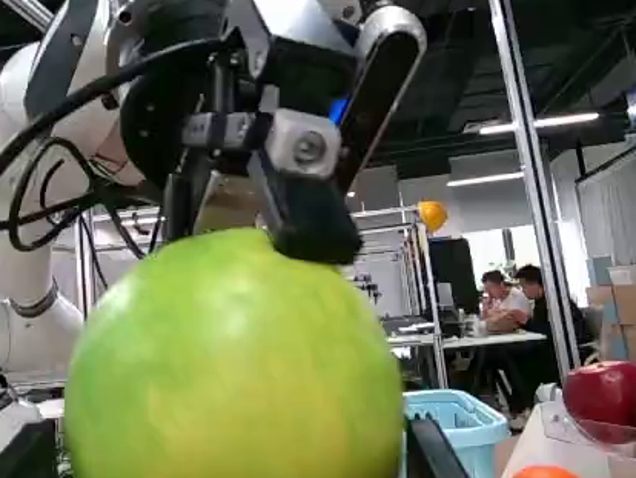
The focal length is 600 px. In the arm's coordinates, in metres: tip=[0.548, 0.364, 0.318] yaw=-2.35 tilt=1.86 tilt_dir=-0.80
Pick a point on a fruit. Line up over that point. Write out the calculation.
Fruit: at (234, 401)
Where the gripper would land: (236, 421)
Offset right in the image ≈ 0.003 m
Offset up in the image ≈ -0.053 m, after correcting for the viewing angle (in raw pixels, the point is above the landing spot)
Image right, in the arm's axes = (cos(yaw), sin(yaw)) = (cos(-2.35), sin(-2.35)) = (-0.703, -0.711)
Image up, in the arm's axes = (-sin(yaw), cos(yaw)) = (0.711, -0.703)
Move = offset right * image right + offset up * image up = 0.003 * (-0.703, -0.711) + (-0.053) * (0.711, -0.703) = (-0.040, 0.035) m
Goal = tip + move = (0.548, 0.364) + (-0.040, 0.035) = (0.508, 0.399) m
Distance to move = sqrt((-0.040)^2 + 0.035^2) = 0.053 m
Lined up already (within 0.02 m)? 0.053 >= 0.02, so no
